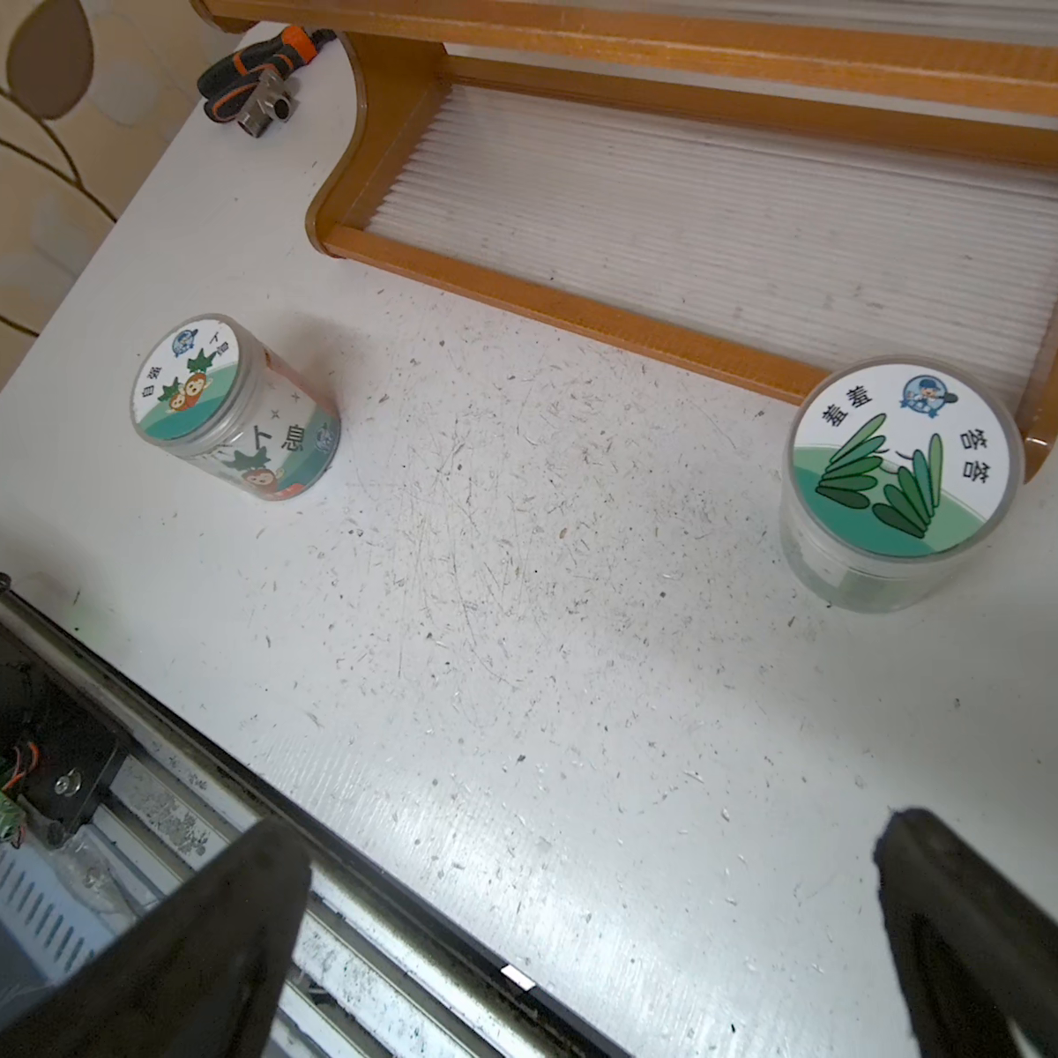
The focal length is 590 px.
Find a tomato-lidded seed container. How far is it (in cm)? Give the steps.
Location: (227, 409)
Edge pixels: (207, 470), (268, 349)
Apparent size = √((268 − 207)² + (470 − 349)²) = 136 px
Actual size ≈ 7.8 cm
Depth = focal length × actual size ÷ apparent size = 590 × 7.8 ÷ 136 = 33.8 cm
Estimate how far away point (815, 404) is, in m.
0.245
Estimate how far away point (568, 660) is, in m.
0.326
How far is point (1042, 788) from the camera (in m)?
0.254
